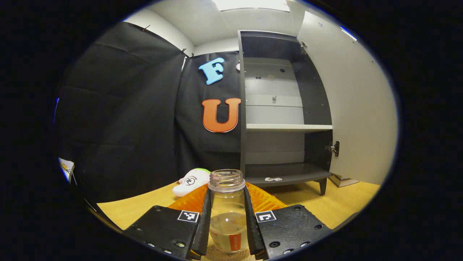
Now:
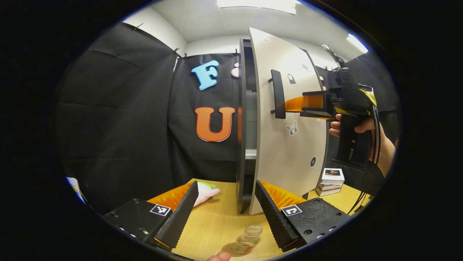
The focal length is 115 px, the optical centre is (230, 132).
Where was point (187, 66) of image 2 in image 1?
[194, 64]
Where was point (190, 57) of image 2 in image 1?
[197, 56]
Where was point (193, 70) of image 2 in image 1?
[200, 67]
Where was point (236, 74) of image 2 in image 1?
[239, 67]
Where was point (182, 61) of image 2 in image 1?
[190, 60]
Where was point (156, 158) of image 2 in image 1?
[160, 149]
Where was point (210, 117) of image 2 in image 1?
[217, 108]
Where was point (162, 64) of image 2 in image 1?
[171, 62]
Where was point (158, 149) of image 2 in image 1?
[164, 140]
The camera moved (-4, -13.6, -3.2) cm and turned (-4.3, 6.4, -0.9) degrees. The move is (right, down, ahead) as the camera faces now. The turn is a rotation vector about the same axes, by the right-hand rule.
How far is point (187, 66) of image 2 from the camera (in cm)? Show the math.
In image 1: (194, 64)
Lens distortion: too large to triangulate
Estimated depth ~ 84.6 cm
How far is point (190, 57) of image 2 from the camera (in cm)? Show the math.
In image 1: (197, 56)
Lens distortion: too large to triangulate
Estimated depth ~ 84.8 cm
